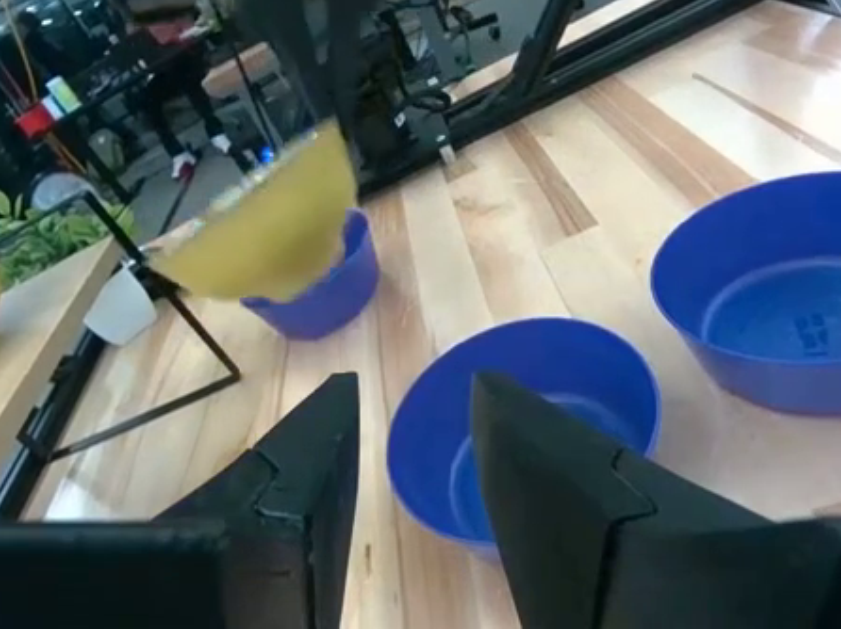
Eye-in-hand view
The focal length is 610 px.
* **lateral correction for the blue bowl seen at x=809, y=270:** right
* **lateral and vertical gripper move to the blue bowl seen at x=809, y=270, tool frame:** right by 21.6 centimeters; down by 3.7 centimeters
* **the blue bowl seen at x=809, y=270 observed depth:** 30.8 centimeters
